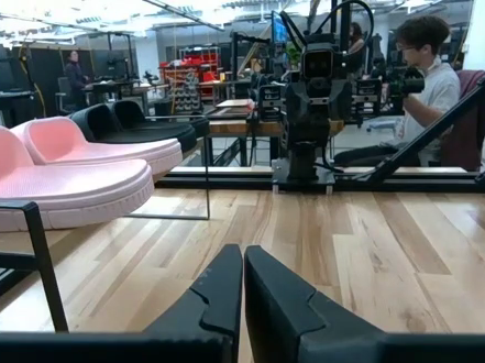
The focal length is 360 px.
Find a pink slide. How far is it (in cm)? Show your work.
Location: (52, 138)
Edge pixels: (20, 138), (180, 151)
Size in pixels = sqrt((180 - 20)^2 + (151 - 138)^2) = 161 px
True size ≈ 14.9 cm
Distance from the camera = focal length * true size / size in pixels = 360 * 14.9 / 161 = 33.3 cm
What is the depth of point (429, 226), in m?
0.561
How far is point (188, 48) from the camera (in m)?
4.488
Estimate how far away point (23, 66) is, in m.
4.023
